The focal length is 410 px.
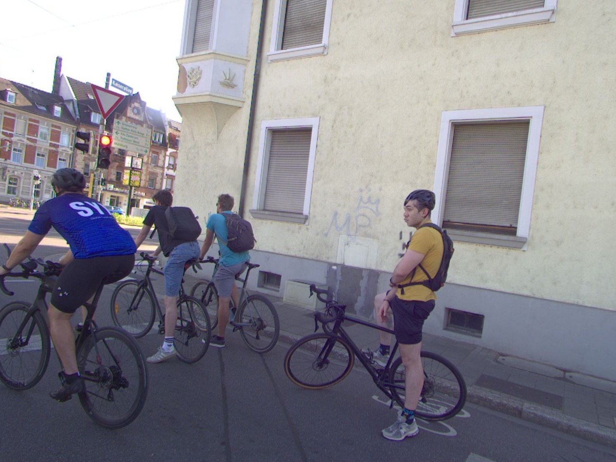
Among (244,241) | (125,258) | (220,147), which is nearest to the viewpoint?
(125,258)

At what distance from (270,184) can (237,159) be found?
1.05 m

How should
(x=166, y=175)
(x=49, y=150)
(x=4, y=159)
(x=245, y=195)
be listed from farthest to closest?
1. (x=166, y=175)
2. (x=49, y=150)
3. (x=4, y=159)
4. (x=245, y=195)

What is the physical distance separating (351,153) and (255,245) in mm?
3360

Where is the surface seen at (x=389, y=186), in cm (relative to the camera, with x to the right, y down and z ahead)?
(147, -77, 721)

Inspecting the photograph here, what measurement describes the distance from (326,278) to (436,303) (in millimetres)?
4612

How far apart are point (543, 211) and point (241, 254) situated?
4.38 m

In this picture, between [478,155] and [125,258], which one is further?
[478,155]

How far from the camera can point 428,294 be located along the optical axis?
320 centimetres

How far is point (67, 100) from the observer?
58.6 m

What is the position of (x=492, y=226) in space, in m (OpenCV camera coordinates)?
(2.96, -0.07, 6.35)

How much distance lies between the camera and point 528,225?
232 inches

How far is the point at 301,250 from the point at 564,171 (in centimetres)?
476

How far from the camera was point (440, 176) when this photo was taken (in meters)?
6.70

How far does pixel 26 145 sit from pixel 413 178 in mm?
58799

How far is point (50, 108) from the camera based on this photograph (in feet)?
180

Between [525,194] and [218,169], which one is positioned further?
[218,169]

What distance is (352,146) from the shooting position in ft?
25.1

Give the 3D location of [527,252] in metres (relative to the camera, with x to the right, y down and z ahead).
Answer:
(3.28, 0.31, 5.87)

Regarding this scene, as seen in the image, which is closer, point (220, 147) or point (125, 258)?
point (125, 258)

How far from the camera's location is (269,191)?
9024mm

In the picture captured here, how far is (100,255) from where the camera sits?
9.16ft

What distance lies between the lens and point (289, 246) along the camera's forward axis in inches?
331
